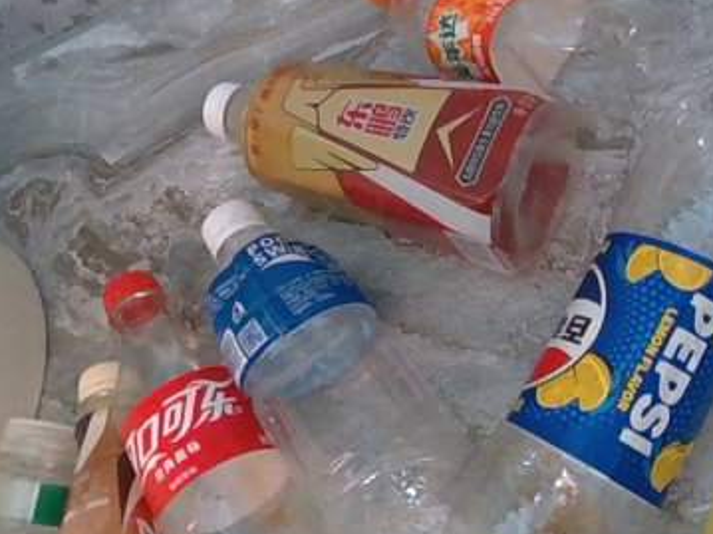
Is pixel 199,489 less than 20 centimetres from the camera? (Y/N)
N.
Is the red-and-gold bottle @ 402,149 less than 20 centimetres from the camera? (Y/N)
N.
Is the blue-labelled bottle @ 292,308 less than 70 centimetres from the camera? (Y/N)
Y.
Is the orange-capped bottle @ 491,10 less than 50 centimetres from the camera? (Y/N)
Y.
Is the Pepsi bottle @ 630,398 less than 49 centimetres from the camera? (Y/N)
Y.
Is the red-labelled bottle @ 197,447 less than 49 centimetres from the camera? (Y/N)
Y.
